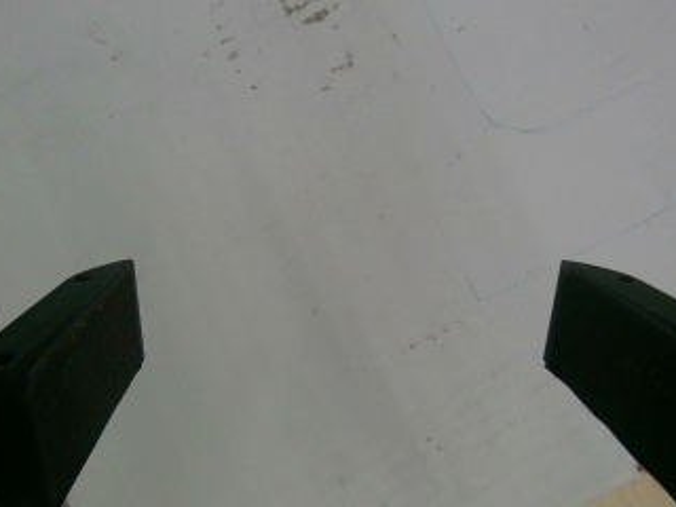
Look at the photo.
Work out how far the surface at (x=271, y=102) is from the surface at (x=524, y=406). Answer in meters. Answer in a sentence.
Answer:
The direct distance between the surface at (x=271, y=102) and the surface at (x=524, y=406) works out to 0.222 meters.
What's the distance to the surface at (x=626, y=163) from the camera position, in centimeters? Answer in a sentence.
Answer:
The surface at (x=626, y=163) lies at roughly 27.9 centimeters from the camera.
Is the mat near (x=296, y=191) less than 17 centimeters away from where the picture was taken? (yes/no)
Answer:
No.
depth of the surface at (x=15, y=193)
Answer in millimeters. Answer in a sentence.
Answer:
The distance from the camera to the surface at (x=15, y=193) is 244 millimeters.
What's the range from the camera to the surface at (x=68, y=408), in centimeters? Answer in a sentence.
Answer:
In camera coordinates, the surface at (x=68, y=408) has a depth of 6.5 centimeters.
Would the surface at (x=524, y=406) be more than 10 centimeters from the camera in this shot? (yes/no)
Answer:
Yes.
